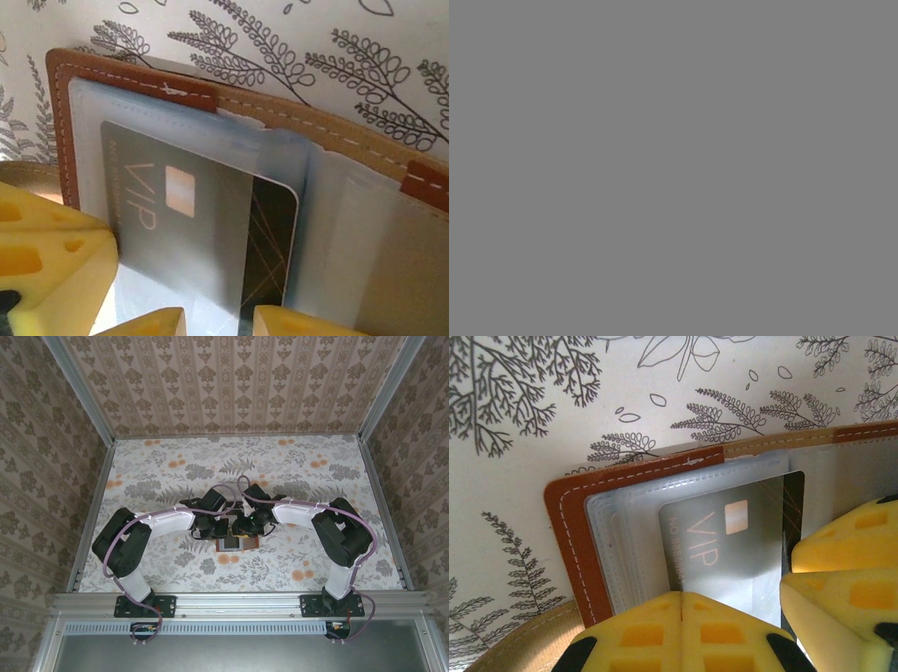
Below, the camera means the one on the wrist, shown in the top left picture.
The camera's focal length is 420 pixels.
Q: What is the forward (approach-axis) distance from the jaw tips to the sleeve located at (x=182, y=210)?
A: 1.3 cm
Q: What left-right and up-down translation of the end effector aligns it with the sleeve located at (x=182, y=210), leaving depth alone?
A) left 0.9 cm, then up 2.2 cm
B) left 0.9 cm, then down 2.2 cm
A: A
